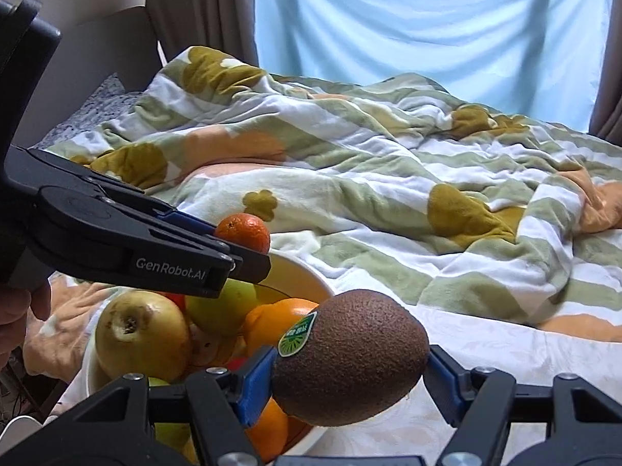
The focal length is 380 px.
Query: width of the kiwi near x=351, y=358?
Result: 5 cm
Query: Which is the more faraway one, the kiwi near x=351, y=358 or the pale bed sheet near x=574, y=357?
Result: the pale bed sheet
